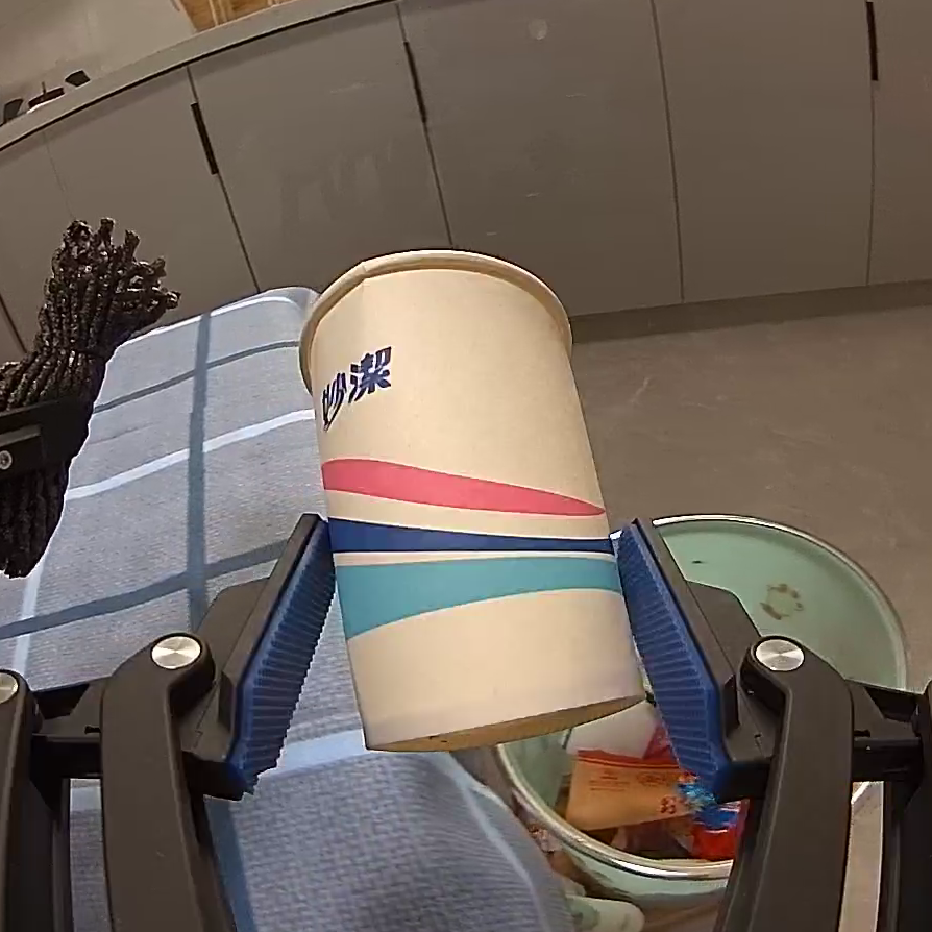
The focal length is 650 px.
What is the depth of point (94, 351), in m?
0.18
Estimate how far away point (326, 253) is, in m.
1.23
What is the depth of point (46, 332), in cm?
17.5
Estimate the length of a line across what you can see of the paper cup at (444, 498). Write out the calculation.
Real span ~ 4.7 cm
Endpoints: (330, 522), (594, 468)
Span in pixels = sqrt((594 - 330)**2 + (522 - 468)**2) = 269 px
